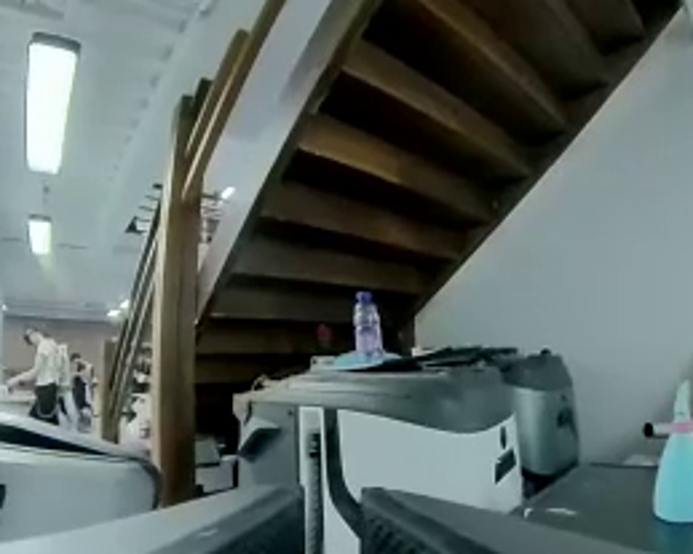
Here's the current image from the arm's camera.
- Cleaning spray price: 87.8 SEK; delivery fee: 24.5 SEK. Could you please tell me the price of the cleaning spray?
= The cleaning spray costs 87.8 SEK.
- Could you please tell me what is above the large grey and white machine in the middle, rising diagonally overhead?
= A wooden staircase
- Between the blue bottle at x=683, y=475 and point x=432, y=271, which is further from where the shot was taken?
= point x=432, y=271
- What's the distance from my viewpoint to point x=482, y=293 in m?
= 2.07
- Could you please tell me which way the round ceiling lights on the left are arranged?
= The ceiling lights on the left are not round; they are long and rectangular.
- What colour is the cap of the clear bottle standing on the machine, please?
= Purple-blue
